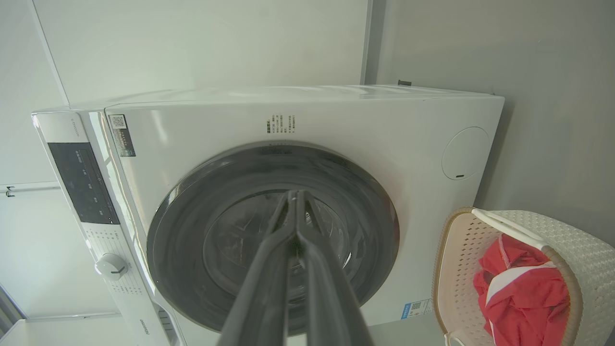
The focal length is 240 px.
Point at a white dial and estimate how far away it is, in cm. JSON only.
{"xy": [112, 267], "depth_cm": 47.7}
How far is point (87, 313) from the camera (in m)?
1.554
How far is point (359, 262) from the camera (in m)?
0.517
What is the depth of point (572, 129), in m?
0.351
